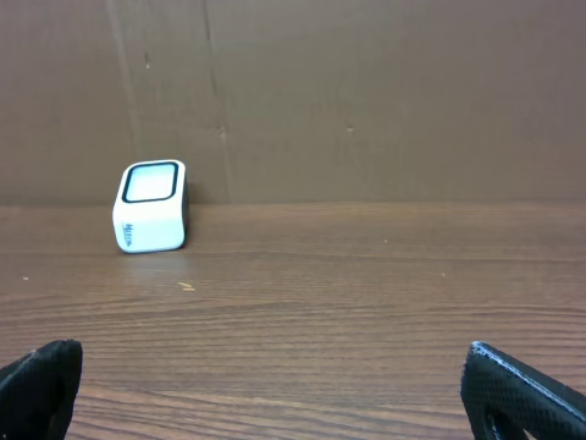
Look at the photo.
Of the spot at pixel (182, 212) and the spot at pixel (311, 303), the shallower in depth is the spot at pixel (311, 303).
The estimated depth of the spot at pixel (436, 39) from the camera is 53.5cm.
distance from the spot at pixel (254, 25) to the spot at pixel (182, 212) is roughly 27.7cm
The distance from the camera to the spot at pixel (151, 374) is 33.2cm.
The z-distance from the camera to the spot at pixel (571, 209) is 58.3cm.
